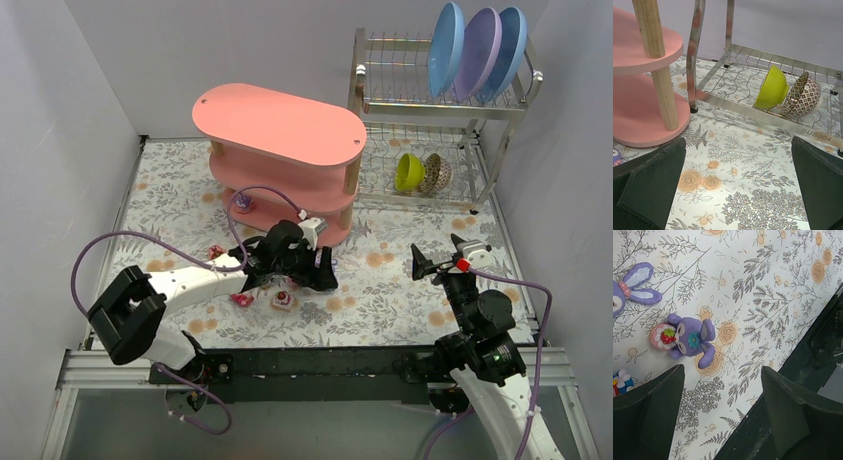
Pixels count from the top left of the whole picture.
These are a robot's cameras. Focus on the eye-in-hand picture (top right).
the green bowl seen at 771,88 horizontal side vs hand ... right
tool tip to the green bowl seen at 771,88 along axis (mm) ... 234
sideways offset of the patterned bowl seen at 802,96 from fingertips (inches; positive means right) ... 5
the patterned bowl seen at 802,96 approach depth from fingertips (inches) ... 8
